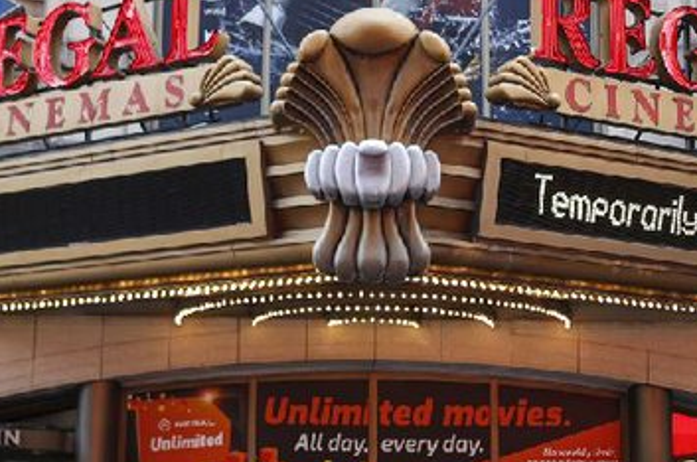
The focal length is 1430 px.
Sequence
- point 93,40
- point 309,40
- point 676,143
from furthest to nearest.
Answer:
point 676,143, point 93,40, point 309,40

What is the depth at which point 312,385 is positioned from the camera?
22.4 meters

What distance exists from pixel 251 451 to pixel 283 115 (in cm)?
797

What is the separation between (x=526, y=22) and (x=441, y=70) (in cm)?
757

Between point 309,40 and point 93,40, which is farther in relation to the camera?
point 93,40

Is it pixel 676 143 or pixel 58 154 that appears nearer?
pixel 58 154

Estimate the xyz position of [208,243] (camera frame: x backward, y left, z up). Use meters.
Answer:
(-17.07, 1.68, -0.15)

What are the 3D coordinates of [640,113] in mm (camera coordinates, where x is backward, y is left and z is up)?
(-17858, -3644, 1464)

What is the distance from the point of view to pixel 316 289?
59.9 ft

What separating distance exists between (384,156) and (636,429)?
8.29 metres

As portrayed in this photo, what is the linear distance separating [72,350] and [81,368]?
1.03 ft

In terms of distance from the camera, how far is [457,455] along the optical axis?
22.3m

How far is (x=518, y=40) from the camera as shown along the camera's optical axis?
895 inches

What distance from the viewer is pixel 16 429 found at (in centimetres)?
2145

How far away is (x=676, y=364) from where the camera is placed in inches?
849

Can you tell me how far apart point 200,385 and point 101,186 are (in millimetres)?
5760

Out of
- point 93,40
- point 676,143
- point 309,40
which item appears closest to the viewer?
point 309,40

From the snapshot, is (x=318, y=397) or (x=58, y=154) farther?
(x=318, y=397)

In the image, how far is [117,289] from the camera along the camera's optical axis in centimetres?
1861

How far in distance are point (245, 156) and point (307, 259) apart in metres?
1.38

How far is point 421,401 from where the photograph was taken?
73.3ft

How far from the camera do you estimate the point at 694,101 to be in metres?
18.3

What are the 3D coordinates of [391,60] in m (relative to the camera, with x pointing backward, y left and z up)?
(-15.40, -0.47, 1.84)
